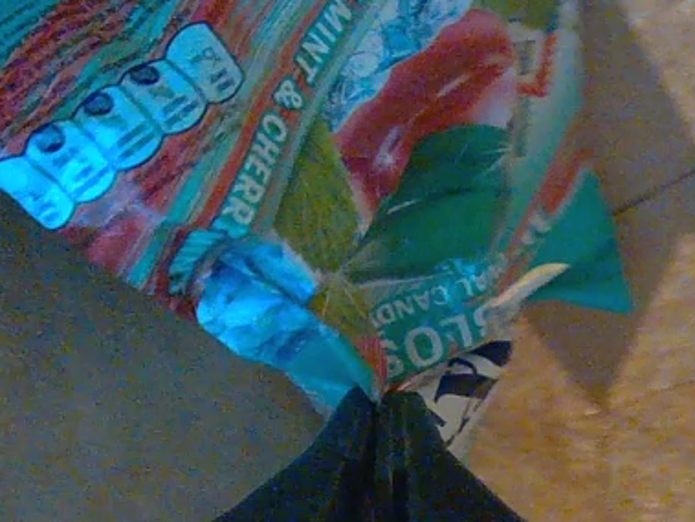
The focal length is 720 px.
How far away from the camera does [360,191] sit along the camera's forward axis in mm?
160

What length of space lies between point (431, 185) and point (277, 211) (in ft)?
0.13

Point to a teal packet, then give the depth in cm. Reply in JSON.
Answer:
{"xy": [318, 108], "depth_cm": 15.8}

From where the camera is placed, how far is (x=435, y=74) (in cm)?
17.1

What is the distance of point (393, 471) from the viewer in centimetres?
9.6

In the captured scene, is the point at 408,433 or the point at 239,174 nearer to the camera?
the point at 408,433

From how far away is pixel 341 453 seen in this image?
10.4 cm

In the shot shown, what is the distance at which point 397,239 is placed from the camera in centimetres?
16.3

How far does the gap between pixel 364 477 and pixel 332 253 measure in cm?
6.1

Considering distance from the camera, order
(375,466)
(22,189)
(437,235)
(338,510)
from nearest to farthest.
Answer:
(338,510) < (375,466) < (22,189) < (437,235)

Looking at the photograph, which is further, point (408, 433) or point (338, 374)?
point (338, 374)

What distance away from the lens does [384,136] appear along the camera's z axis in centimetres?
16.5

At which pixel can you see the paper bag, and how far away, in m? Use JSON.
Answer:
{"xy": [420, 145], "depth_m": 0.169}

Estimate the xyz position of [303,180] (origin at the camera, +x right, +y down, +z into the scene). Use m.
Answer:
(-0.009, -0.017, 0.153)

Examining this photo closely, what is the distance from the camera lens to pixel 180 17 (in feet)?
0.49

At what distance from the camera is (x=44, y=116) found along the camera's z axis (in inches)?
5.32

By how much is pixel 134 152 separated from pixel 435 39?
75 mm

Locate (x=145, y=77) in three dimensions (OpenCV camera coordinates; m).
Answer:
(-0.038, -0.034, 0.143)

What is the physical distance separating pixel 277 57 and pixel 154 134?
0.104ft
